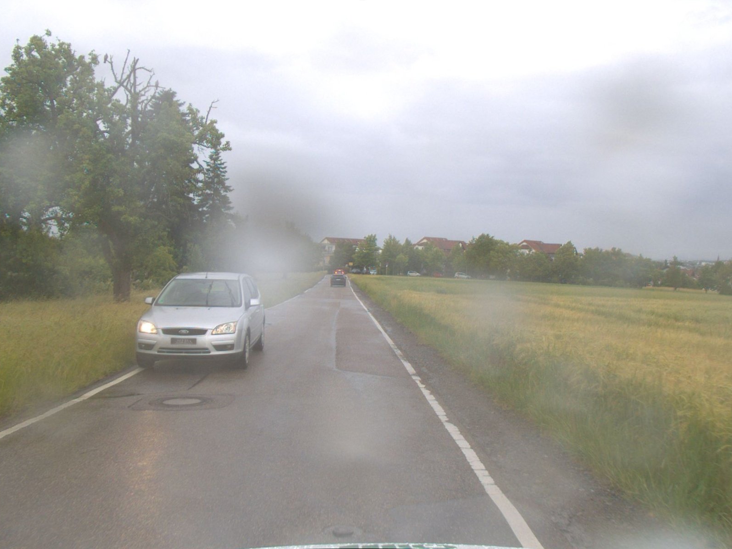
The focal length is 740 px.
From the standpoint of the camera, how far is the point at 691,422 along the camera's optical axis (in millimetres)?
5526

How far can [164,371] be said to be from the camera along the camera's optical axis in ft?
38.1

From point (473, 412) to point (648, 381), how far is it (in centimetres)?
226

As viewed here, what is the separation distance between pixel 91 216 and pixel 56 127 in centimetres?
463

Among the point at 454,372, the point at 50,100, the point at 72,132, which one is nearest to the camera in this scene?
the point at 454,372

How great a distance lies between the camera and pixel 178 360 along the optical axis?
11.7 m

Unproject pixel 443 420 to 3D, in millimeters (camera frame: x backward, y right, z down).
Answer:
(-7997, 838, 1503)

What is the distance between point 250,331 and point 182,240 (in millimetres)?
61074

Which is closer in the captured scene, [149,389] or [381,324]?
[149,389]

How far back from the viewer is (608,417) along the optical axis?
6877 mm

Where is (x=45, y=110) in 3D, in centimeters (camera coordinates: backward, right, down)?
(-2494, -1086, -529)

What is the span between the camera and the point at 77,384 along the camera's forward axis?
10057 millimetres

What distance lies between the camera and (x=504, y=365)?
33.7ft

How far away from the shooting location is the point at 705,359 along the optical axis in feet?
32.2

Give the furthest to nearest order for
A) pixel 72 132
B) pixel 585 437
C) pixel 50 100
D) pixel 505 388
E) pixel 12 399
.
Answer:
pixel 50 100, pixel 72 132, pixel 505 388, pixel 12 399, pixel 585 437

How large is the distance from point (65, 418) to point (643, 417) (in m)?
5.87

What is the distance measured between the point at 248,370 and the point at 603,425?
6.56 meters

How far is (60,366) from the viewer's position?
10883 mm

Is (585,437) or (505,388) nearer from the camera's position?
(585,437)

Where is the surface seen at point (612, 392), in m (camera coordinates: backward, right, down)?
(-7.33, 2.43, 1.11)

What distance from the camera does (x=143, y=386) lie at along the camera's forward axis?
1004cm

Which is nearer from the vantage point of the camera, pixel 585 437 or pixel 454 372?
pixel 585 437

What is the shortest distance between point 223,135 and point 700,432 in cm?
2228
